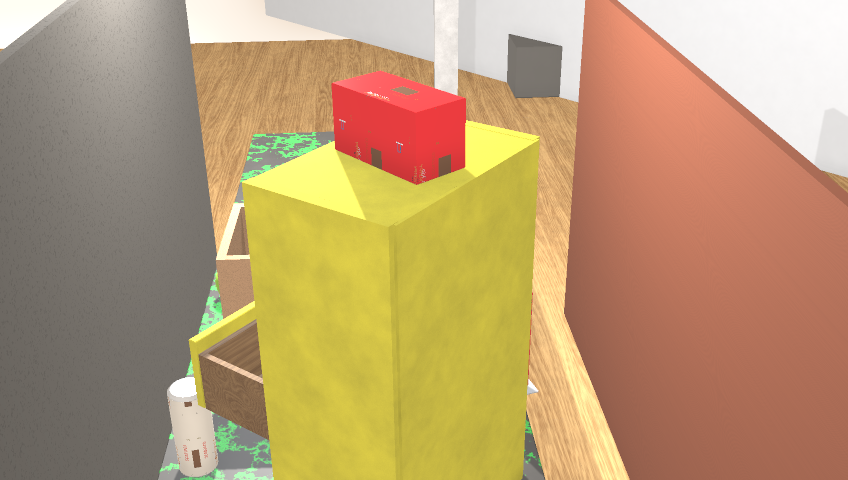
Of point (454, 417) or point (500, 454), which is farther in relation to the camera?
point (500, 454)

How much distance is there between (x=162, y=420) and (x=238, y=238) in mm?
604

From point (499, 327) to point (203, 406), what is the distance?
0.399 meters

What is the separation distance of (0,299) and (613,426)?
5.159 ft

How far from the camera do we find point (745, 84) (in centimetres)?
392.3

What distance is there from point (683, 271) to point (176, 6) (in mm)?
1332

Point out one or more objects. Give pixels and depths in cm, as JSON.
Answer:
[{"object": "can", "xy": [191, 430], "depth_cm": 121.4}]

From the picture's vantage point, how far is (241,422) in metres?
1.138

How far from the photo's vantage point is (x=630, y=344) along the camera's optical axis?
2087 millimetres

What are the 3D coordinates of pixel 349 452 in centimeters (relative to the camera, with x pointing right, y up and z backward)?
(-8.0, -22.9, -99.1)

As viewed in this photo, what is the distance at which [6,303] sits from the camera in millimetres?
1109

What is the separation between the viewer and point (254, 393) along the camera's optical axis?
109.8 cm

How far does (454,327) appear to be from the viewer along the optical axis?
0.976 meters

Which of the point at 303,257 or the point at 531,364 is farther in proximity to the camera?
the point at 531,364

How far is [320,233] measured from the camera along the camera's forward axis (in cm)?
88.7

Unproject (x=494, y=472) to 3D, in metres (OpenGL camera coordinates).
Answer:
(0.089, -0.294, -1.163)

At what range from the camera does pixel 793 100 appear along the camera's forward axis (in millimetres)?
3789

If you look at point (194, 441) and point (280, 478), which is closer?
point (280, 478)
